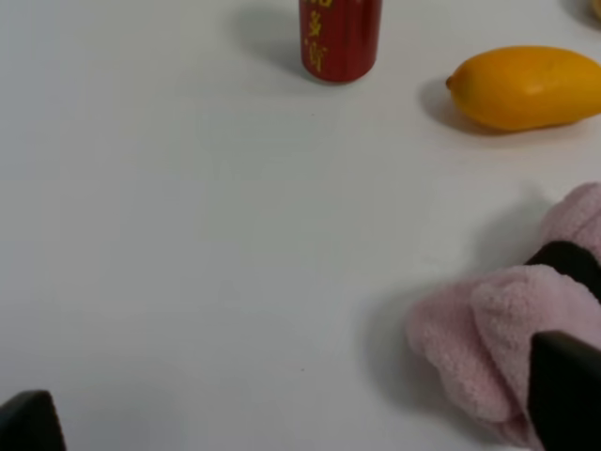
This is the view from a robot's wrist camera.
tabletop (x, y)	(x=187, y=235)
